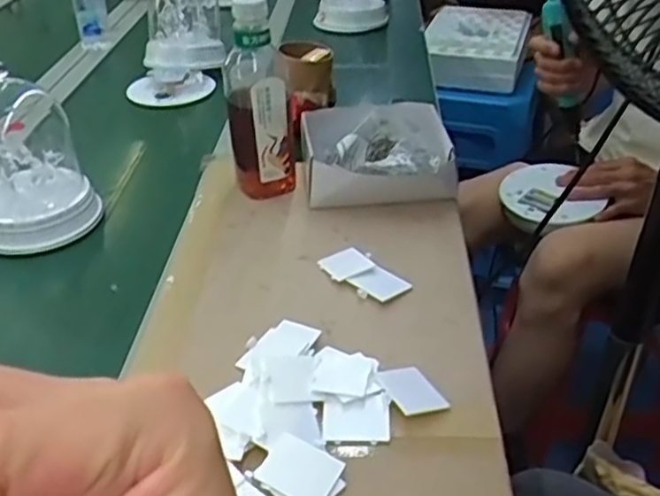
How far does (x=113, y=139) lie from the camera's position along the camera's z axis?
1.588m

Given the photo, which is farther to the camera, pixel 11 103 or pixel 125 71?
pixel 125 71

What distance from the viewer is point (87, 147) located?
164.1 cm

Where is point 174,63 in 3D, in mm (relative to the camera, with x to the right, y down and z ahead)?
(-282, -335, 1270)

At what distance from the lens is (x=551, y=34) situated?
0.950 m

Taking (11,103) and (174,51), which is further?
(174,51)

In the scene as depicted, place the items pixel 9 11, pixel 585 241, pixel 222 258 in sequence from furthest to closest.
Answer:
1. pixel 9 11
2. pixel 585 241
3. pixel 222 258

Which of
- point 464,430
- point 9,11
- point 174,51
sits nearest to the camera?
point 464,430

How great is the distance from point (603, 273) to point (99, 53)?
1.109m

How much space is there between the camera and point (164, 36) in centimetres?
130.1

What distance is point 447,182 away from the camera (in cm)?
85.4

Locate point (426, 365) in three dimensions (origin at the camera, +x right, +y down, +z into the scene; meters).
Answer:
(0.089, 0.108, 0.644)

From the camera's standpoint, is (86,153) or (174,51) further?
(86,153)

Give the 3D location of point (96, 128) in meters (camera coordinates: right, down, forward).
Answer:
(-0.529, -0.270, 1.588)

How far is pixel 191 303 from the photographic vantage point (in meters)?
0.750

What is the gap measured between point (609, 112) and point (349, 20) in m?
0.588

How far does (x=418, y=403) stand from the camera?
0.590m

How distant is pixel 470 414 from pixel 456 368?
54mm

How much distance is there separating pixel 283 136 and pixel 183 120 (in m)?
0.602

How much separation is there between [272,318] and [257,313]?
0.061ft

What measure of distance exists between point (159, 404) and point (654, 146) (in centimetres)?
117.8

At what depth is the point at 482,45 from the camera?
146.2 centimetres

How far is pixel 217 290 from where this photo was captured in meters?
0.753
